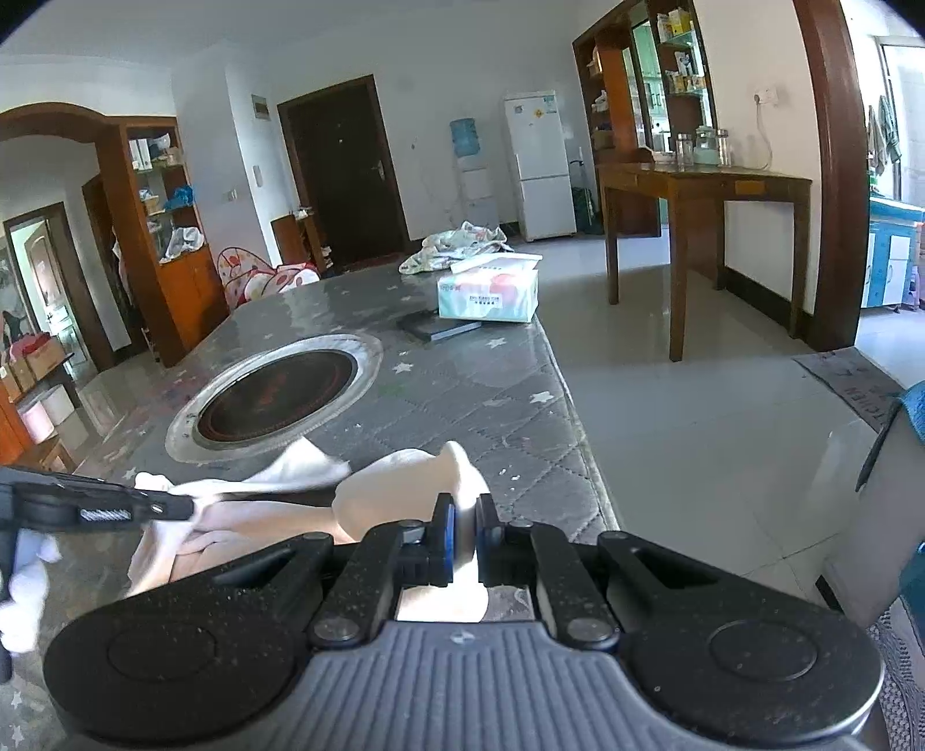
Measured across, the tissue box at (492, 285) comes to 3.3 inches.
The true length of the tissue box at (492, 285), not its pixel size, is 5.0 inches.
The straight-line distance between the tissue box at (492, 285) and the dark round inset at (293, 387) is 11.1 inches.
